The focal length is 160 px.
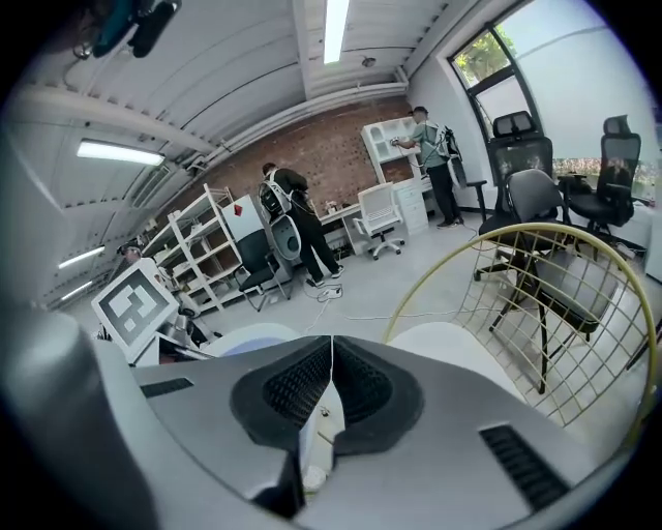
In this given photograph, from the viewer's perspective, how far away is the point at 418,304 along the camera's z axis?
1.042m

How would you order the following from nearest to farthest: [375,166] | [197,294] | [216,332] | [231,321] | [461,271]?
[461,271]
[216,332]
[231,321]
[375,166]
[197,294]

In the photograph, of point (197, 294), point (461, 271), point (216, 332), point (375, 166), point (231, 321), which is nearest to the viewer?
point (461, 271)

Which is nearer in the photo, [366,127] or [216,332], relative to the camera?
[216,332]

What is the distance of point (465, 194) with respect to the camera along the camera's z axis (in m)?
1.913

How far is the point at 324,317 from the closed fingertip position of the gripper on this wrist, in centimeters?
132.8

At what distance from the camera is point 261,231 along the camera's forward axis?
2.023m

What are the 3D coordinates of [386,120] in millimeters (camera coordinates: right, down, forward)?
(935, -2458, 2152)

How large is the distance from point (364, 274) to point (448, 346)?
143.6cm

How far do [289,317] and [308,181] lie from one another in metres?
2.120

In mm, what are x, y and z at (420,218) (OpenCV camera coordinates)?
(1279, -600, 2096)

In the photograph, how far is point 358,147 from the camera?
231.3 cm

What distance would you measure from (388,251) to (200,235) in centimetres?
308.8

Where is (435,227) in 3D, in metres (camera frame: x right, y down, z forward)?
(1.527, -0.484, 2.070)

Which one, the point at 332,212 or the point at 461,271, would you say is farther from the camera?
the point at 332,212

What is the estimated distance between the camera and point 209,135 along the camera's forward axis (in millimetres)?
1748

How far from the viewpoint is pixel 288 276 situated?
7.850 ft

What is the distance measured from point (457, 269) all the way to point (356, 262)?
1.240 m

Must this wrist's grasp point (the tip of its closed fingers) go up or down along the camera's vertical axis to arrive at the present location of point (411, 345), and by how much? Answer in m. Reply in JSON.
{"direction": "down", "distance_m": 0.170}

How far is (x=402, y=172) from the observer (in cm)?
239.7

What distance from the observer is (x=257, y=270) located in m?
2.061

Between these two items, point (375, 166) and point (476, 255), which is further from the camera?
point (375, 166)

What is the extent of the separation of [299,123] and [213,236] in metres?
2.572

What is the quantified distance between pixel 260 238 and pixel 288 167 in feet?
4.399

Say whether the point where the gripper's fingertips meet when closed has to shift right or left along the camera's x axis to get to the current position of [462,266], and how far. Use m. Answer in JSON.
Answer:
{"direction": "right", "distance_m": 1.144}

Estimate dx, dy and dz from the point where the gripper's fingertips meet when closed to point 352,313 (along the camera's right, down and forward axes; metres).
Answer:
(0.164, 0.392, 1.157)

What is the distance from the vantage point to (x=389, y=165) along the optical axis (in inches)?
93.25
